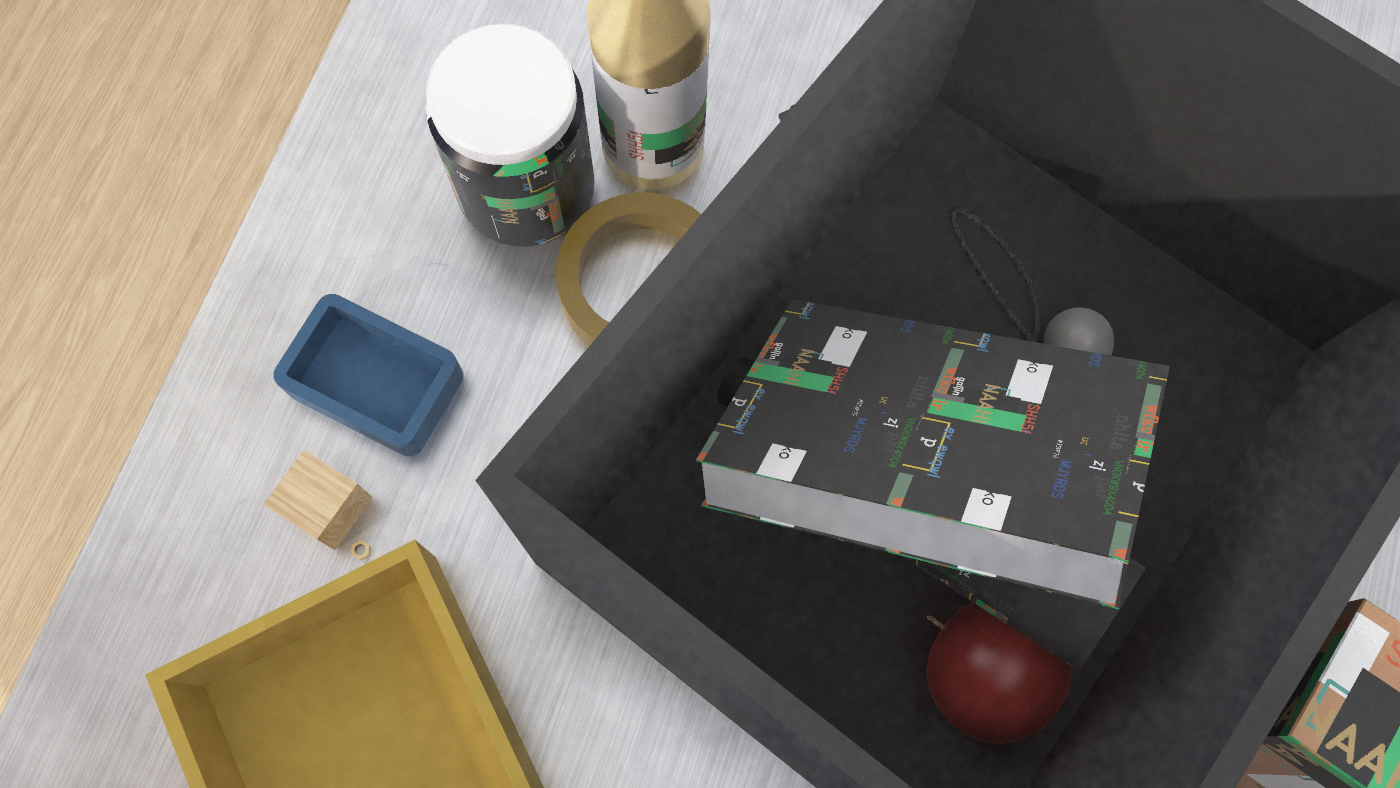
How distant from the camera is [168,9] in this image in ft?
5.434

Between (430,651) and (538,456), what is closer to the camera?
(538,456)

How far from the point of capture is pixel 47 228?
1560mm

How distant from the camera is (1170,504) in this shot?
703 mm

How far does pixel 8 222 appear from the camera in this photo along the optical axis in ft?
5.121

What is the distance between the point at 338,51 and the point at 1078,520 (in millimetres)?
552

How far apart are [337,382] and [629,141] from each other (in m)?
0.224

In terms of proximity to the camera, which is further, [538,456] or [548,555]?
[548,555]

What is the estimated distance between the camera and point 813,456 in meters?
0.558

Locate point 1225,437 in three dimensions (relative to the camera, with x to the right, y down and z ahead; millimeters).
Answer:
(312, 26, 716)

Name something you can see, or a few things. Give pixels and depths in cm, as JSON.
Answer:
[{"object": "jar", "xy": [511, 133], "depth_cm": 63.4}, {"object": "ball", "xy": [1080, 331], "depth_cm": 69.1}]

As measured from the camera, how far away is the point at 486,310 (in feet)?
2.401

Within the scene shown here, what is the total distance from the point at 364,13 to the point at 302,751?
0.464m

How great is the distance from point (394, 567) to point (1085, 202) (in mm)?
472

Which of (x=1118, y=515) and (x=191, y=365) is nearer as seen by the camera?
(x=1118, y=515)

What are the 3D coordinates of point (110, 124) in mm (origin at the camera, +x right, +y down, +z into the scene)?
(-785, -359, 1604)

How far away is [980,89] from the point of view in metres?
0.739

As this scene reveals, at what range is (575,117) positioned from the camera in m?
0.656
